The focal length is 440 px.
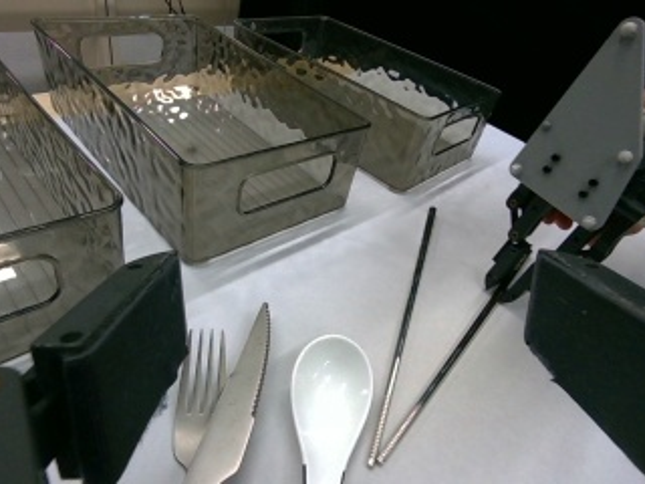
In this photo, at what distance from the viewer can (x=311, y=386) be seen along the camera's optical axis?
0.767 ft

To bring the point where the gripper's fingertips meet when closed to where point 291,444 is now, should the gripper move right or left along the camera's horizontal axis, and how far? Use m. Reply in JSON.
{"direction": "left", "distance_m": 0.025}

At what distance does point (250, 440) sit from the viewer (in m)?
0.208

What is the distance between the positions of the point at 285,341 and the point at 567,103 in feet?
0.635

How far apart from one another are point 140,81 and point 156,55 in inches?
1.24

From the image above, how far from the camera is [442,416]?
0.782 feet

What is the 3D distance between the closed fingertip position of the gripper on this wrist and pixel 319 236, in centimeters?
22.2

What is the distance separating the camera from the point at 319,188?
0.329 meters

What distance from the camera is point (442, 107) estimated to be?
1.642 feet

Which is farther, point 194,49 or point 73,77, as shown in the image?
point 194,49

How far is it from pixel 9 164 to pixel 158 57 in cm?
19.4

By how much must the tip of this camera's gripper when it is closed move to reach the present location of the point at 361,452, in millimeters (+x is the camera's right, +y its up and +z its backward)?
(10, -96, -101)

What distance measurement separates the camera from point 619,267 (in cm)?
38.5

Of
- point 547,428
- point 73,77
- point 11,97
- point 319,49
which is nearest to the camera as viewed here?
point 547,428

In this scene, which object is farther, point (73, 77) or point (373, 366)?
point (73, 77)

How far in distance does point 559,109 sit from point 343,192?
17.3 cm

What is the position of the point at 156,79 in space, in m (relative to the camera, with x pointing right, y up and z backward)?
(-0.175, 0.170, -0.458)

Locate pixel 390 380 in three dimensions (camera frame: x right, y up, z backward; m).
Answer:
(0.038, -0.078, -0.248)

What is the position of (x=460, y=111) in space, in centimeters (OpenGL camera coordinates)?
(12.5, 11.8, -39.5)

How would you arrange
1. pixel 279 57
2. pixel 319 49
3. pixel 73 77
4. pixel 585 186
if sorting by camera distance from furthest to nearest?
pixel 319 49 > pixel 279 57 > pixel 73 77 > pixel 585 186

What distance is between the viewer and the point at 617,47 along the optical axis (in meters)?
0.189

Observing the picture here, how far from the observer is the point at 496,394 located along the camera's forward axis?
0.841 feet

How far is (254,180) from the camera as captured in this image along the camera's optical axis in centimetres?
37.1

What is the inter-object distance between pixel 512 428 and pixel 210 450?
163mm

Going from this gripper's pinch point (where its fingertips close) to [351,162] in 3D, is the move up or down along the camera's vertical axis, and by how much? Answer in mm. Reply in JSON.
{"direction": "up", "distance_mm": 68}

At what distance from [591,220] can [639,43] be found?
3.21 inches

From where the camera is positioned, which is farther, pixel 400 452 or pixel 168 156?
pixel 168 156
